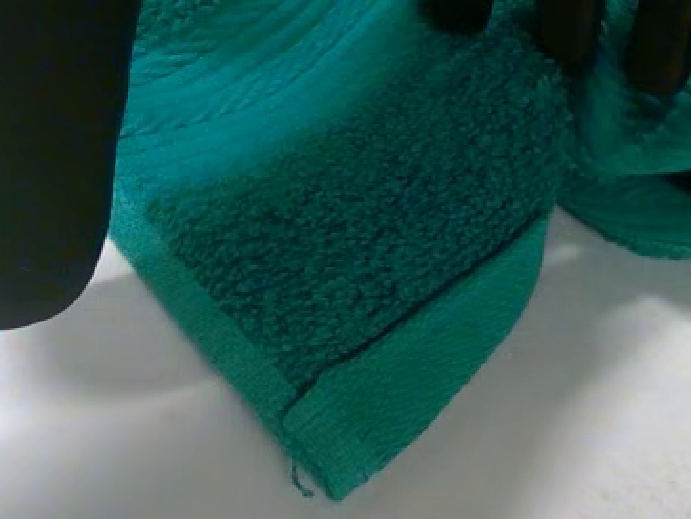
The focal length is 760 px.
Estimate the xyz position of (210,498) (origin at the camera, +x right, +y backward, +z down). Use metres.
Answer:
(-0.021, -0.125, 0.039)

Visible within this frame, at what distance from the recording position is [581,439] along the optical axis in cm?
14.9

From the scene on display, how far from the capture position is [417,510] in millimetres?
130

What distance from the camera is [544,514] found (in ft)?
0.444

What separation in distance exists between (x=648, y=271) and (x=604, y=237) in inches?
0.60

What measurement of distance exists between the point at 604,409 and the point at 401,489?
52 mm

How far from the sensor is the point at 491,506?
134 mm

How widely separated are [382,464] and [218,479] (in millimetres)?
28

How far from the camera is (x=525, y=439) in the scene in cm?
14.5

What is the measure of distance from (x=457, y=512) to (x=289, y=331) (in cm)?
4.5

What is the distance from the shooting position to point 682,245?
0.187 meters

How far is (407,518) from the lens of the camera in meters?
0.129

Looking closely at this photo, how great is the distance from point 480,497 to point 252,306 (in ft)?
0.180

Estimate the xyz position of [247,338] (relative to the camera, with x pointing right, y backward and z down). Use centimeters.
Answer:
(-1.8, -14.3, 1.5)

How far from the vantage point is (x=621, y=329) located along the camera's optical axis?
0.174m

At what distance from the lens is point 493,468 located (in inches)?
5.48

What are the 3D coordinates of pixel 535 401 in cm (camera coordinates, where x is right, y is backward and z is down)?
(3.9, -15.2, 2.9)
